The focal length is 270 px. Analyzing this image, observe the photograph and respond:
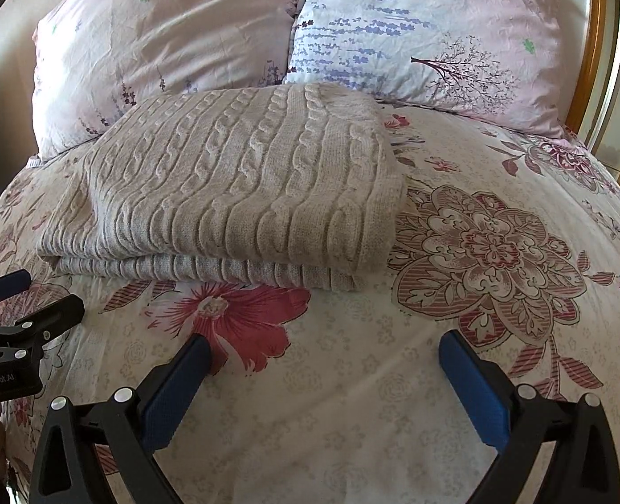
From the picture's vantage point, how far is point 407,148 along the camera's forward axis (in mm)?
218

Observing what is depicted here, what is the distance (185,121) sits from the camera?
0.517ft

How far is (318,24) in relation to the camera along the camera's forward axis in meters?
0.242

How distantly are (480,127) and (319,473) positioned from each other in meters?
0.371

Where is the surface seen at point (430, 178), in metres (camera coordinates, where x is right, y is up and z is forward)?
(0.089, 0.056, 0.186)

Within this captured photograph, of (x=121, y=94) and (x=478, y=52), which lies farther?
(x=121, y=94)

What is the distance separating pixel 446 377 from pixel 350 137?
0.404ft

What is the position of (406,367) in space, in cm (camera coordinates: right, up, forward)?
(3.7, -4.4, 9.4)

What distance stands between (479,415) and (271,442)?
70mm

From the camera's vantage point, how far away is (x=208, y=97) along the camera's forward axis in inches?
7.31

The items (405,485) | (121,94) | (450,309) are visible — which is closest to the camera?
(405,485)

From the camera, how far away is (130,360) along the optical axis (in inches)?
3.97

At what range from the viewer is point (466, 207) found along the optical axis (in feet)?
0.530

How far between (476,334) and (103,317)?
0.626 feet

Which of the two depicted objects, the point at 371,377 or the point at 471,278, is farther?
the point at 471,278

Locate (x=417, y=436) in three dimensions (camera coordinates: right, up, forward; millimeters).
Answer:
(36, -64, 74)

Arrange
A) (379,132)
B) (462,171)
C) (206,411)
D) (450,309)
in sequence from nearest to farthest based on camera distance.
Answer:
(206,411), (450,309), (379,132), (462,171)

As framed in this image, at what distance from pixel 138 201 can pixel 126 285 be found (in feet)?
0.164

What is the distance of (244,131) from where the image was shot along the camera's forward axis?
14.7cm

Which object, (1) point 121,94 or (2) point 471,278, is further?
(1) point 121,94

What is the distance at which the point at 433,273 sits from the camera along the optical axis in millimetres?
127

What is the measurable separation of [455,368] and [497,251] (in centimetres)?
8.8

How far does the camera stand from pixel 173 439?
3.04 inches
